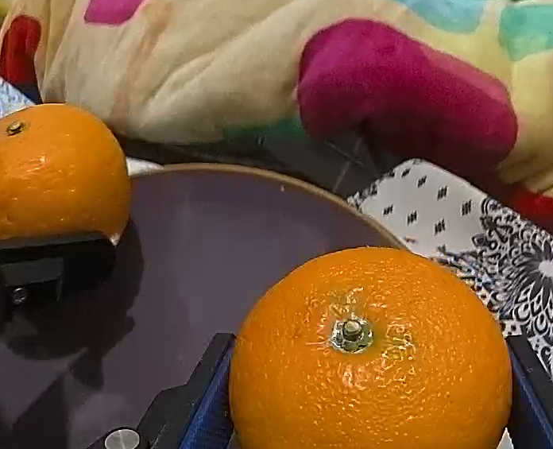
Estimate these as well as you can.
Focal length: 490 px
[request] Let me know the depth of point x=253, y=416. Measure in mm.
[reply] Close to 89 mm.
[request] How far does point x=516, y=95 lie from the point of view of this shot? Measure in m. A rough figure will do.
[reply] The camera is 0.30 m from point x=516, y=95.
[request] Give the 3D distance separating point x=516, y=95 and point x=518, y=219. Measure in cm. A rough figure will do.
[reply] Best guess: 17 cm.
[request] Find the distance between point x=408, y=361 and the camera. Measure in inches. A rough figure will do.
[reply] Approximately 3 in.
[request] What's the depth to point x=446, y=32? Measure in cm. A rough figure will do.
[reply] Roughly 33 cm.
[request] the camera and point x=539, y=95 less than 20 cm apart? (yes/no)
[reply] No
